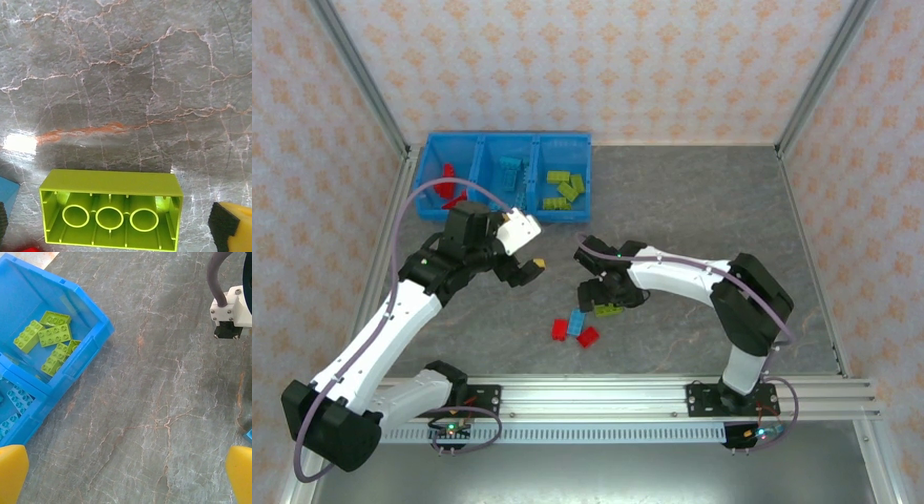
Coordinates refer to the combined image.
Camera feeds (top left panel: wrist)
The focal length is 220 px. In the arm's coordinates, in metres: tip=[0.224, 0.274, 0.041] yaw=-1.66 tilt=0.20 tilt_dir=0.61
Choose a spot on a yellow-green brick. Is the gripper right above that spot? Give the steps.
Yellow-green brick: at (111, 210)
Going straight down, the gripper lands at: (108, 206)
Gap right in the picture ≈ 0.001 m
Gap up in the picture ≈ -0.007 m
Picture right, in the arm's axes = (cos(yaw), sin(yaw)) = (cos(-1.66), sin(-1.66)) = (-0.089, -0.996)
Picture up, in the arm's axes = (-sin(yaw), cos(yaw)) = (0.996, -0.089)
Move = gap right · picture right + gap up · picture up = 0.001 · (-0.089, -0.996) + (-0.007) · (0.996, -0.089) = (-0.007, 0.000) m
New position = tip + move = (0.224, 0.274) + (-0.007, 0.000) = (0.217, 0.274) m
Distance to move = √((-0.007)² + 0.000²) = 0.007 m
Lined up (within 0.02 m)? 0.007 < 0.02, so yes
